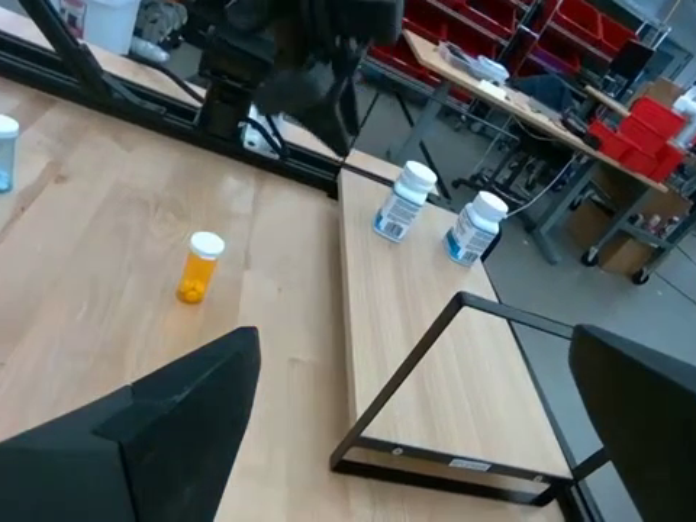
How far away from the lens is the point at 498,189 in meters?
3.42

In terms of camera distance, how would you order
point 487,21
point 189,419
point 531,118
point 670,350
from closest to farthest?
point 189,419
point 531,118
point 670,350
point 487,21

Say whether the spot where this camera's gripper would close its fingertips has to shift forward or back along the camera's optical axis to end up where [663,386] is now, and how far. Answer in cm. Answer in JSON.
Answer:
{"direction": "back", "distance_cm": 3.5}

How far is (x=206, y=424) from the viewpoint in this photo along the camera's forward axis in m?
0.08

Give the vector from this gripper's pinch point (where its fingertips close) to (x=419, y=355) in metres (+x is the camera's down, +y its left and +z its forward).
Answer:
(0.036, -0.026, 0.161)

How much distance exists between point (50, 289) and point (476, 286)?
0.42 meters

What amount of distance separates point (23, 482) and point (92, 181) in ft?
1.59

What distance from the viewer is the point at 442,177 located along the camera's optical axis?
330.7 centimetres

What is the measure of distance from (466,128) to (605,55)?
1.50m

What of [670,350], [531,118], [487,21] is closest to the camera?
[531,118]

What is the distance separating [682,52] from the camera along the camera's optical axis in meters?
4.54

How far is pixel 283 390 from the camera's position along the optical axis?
375mm

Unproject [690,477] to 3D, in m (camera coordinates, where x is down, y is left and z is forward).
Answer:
(0.033, -0.053, 0.069)

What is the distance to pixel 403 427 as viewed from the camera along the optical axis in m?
0.34

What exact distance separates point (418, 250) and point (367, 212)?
0.08m

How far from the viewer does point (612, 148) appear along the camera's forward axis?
269.4 centimetres

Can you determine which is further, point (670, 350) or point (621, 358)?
point (670, 350)

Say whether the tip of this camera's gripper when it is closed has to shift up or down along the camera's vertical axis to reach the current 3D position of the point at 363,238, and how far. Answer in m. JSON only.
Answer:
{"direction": "up", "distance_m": 0.044}

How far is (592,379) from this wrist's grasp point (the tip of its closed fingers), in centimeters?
3.8

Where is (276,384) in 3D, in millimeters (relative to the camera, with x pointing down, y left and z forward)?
(99, 57, 376)

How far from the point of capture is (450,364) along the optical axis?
0.41m

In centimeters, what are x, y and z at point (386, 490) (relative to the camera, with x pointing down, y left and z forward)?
(17.1, -2.9, 34.5)

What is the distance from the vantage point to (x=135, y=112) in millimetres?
569

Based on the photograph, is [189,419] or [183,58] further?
[183,58]

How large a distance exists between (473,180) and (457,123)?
3.929ft

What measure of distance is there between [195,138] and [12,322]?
333mm
